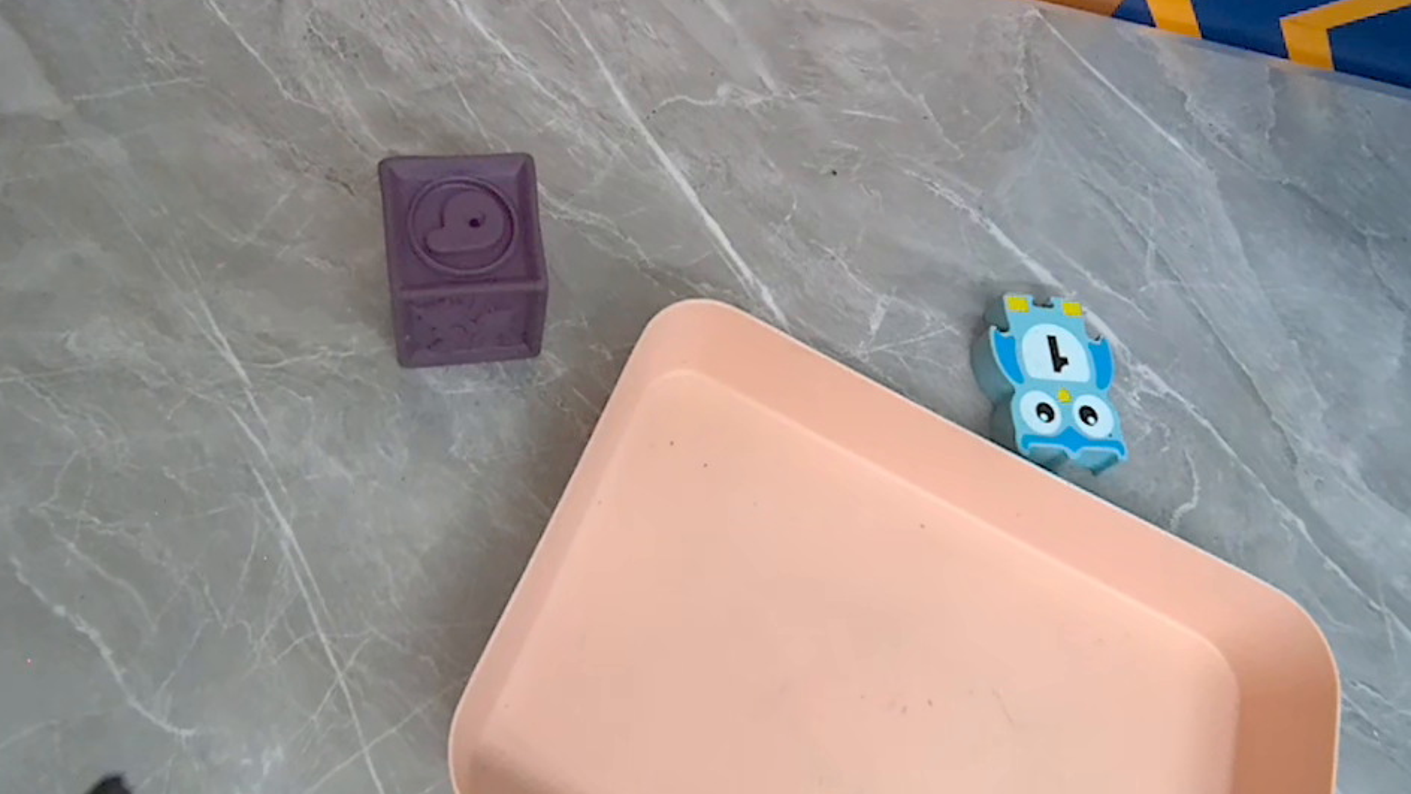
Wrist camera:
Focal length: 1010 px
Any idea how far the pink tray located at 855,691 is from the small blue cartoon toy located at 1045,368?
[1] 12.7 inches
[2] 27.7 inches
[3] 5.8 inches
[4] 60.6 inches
3
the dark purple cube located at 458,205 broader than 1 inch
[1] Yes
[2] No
1
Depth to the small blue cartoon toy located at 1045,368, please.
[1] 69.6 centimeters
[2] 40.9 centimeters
2
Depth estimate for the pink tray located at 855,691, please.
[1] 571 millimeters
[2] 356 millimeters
2
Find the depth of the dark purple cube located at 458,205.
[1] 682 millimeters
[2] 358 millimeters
2
